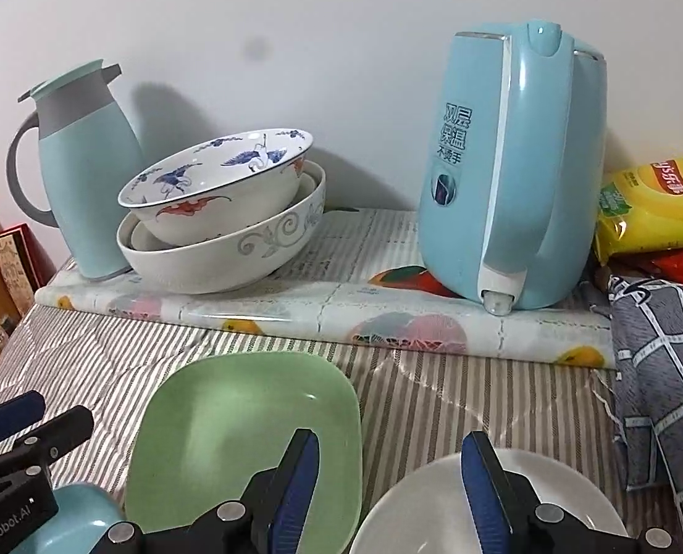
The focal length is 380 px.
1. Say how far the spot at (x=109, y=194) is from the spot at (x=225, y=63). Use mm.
179 mm
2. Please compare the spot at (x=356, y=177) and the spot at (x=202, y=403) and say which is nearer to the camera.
the spot at (x=202, y=403)
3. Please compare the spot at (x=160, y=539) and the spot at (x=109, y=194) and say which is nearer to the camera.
the spot at (x=160, y=539)
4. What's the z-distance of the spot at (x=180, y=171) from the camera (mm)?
370 mm
